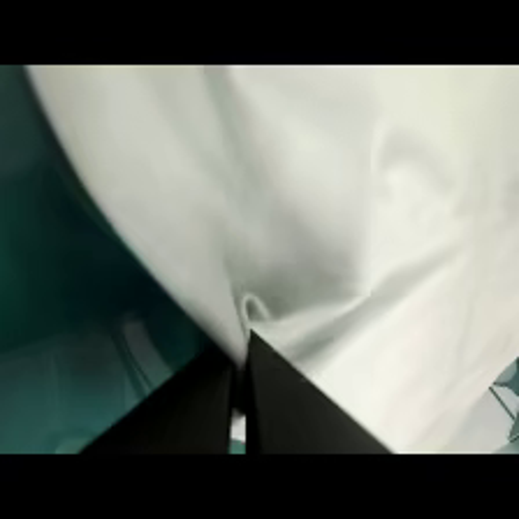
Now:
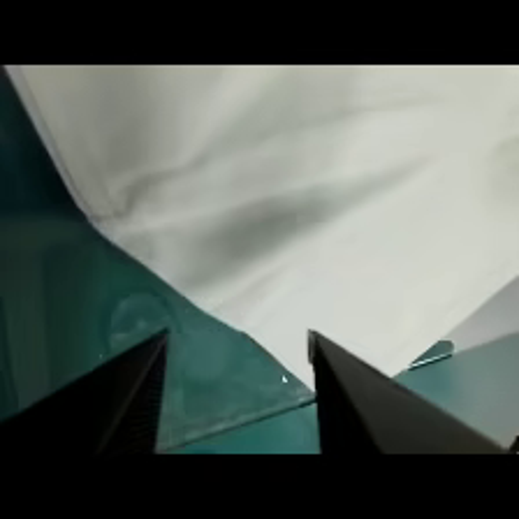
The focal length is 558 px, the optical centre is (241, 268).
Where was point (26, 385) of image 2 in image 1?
out of view
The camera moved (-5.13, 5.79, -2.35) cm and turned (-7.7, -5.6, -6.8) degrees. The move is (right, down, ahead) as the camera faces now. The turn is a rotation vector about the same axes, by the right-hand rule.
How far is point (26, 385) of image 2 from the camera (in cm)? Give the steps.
In image 1: out of view, so can't triangulate
Depth ~ 23.8 cm
